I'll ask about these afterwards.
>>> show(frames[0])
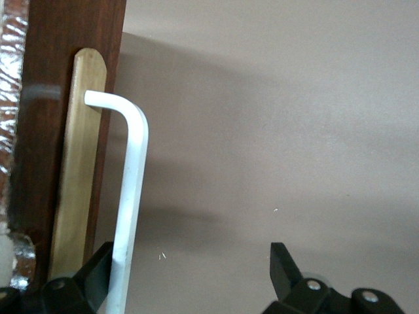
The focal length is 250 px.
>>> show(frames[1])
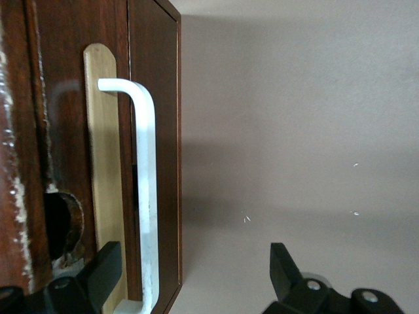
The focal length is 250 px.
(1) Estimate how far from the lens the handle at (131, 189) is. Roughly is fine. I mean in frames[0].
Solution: 5 inches.
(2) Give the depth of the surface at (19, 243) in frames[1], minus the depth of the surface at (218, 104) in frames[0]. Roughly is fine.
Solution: -6 inches.
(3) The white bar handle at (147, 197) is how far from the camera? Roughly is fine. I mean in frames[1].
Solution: 6 inches.
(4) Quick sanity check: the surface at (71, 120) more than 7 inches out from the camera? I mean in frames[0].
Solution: Nope.
